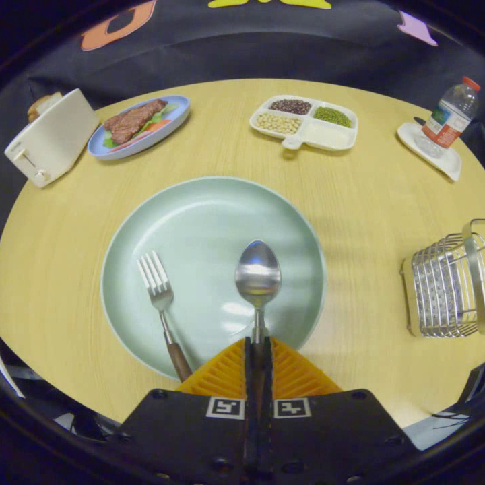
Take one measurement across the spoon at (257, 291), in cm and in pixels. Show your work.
Physical span ≈ 3.3 cm
Edge pixels: (242, 296), (280, 285)
Span in pixels = √((280 - 242)² + (296 - 285)²) = 40 px
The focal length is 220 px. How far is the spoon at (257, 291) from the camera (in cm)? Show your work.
Depth = focal length × physical span / span in pixels = 220 × 3.3 / 40 = 18.1 cm
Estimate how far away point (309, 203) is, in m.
0.226
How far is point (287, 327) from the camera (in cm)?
16.3
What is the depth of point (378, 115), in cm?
32.1
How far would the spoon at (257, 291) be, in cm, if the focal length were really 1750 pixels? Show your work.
Depth = focal length × physical span / span in pixels = 1750 × 3.3 / 40 = 144.4 cm
